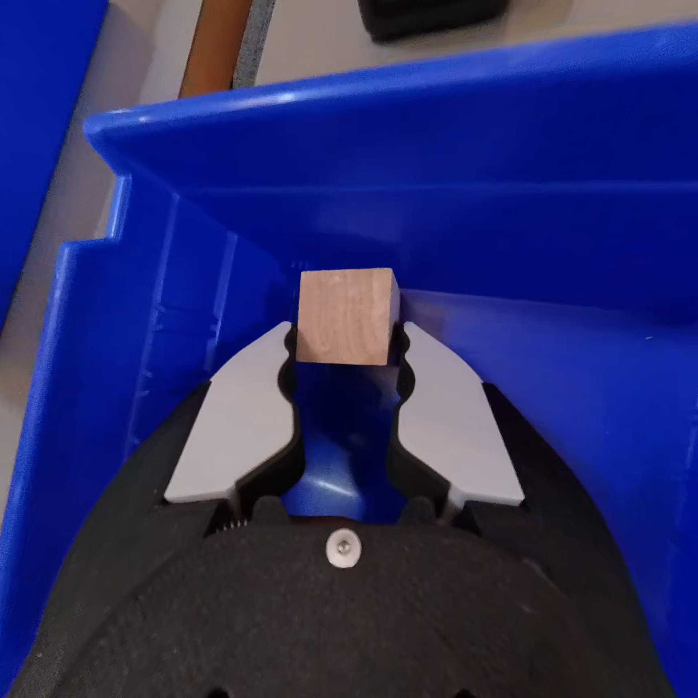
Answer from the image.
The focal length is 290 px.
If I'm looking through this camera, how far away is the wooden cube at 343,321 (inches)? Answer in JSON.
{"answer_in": 4.7}

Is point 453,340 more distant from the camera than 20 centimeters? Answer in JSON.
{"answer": false}

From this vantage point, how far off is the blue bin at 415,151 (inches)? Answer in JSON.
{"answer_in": 2.6}

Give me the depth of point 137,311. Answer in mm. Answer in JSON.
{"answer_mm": 96}

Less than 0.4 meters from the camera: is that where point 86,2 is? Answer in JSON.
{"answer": true}

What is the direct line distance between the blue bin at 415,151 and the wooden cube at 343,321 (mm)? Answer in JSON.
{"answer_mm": 65}

